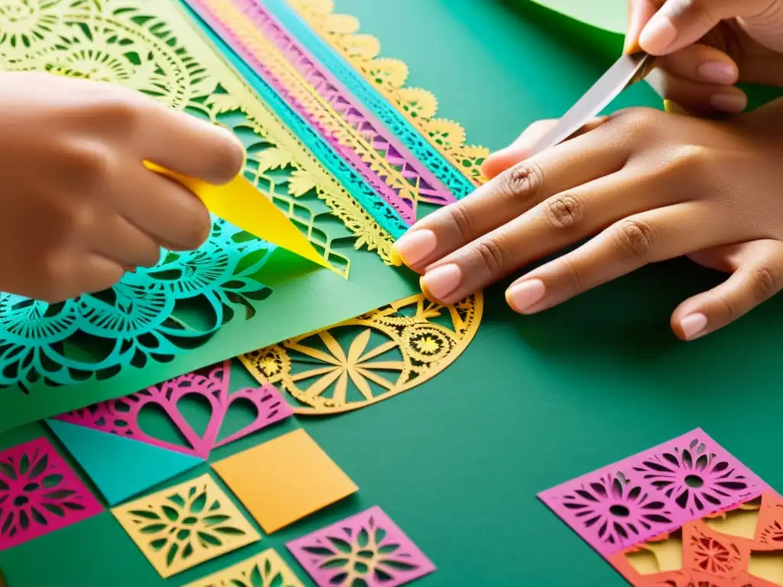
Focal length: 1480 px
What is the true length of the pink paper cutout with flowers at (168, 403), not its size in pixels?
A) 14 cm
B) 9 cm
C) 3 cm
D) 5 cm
B
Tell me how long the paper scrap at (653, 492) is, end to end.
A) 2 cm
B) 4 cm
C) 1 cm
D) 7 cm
D
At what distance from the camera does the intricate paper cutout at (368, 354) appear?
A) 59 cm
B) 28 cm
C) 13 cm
A
